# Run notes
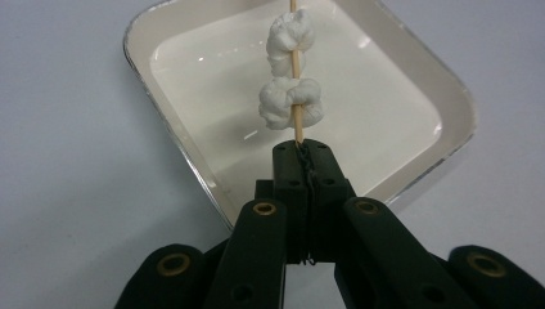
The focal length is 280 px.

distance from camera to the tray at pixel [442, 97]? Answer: 6.4 in
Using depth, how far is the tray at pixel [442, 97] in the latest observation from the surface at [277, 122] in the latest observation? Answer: 4.8 in
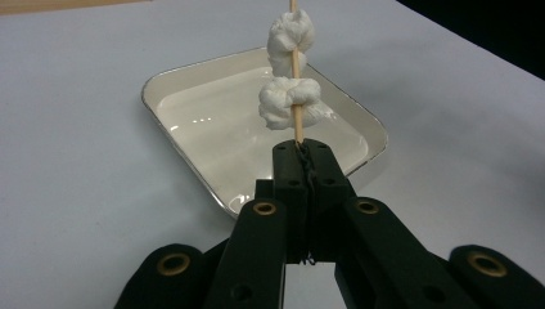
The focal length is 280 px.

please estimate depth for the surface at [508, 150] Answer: 10.7 in
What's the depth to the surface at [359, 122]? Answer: 9.4 in
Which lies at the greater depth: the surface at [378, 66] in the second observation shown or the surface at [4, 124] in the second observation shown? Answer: the surface at [378, 66] in the second observation shown
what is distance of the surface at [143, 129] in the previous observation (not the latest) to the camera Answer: 5.5 in
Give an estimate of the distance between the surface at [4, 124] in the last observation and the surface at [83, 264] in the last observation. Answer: 4.7 in
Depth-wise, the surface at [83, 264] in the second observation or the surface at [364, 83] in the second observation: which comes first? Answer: the surface at [83, 264] in the second observation
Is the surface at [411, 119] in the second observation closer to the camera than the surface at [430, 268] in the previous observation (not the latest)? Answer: no
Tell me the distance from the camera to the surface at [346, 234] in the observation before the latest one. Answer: 2.8 in
